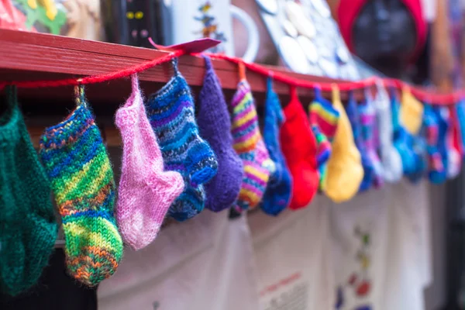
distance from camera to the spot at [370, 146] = 806 mm.
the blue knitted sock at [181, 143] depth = 532 mm.
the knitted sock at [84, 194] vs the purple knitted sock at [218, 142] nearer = The knitted sock.
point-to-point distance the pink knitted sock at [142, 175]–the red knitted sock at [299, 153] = 219 mm.
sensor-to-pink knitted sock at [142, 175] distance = 504 mm.
